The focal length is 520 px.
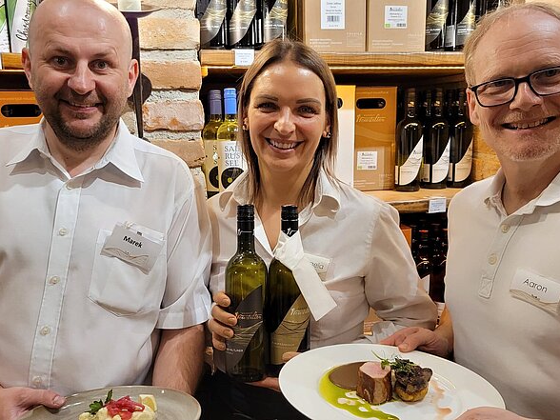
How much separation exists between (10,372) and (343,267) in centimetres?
86

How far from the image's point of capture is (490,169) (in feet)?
7.33

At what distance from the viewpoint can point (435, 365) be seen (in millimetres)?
1124

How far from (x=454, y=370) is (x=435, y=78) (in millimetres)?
1667

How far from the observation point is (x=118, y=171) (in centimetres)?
134

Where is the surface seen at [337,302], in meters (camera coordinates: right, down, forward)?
(0.15, 0.24, 1.36)

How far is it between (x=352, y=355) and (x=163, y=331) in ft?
1.73

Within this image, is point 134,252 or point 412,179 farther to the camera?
point 412,179

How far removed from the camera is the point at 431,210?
2.10 m

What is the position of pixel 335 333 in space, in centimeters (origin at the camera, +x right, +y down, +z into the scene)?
(15, 33, 137)

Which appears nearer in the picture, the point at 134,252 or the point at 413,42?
the point at 134,252

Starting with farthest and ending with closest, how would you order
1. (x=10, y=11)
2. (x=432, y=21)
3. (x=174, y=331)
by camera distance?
(x=432, y=21), (x=10, y=11), (x=174, y=331)

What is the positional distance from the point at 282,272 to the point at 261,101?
1.45 ft

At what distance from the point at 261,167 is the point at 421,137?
1.05 metres

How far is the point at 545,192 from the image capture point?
3.66 ft

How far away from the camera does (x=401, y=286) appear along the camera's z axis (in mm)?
1379

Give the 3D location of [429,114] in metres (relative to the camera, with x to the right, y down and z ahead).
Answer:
(0.66, -0.42, 2.30)

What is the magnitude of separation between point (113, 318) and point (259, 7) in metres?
1.32

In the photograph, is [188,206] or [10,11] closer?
[188,206]

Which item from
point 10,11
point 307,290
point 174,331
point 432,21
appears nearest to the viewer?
point 307,290

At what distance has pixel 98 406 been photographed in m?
1.02

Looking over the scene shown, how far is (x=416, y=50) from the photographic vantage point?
206 cm

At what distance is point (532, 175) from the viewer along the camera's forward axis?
1.16 meters
